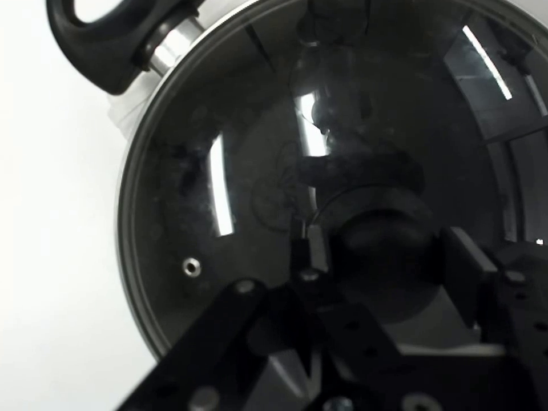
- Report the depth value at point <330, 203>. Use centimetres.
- About 17.5 cm from the camera.
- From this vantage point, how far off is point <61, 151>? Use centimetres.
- It's roughly 31.8 cm from the lens.
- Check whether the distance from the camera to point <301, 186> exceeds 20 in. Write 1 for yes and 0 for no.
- 0
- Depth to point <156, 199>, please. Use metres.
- About 0.212 m.
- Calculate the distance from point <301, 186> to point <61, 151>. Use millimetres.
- That's roughly 206 mm.
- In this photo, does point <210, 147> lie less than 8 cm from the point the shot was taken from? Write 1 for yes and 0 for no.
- 0
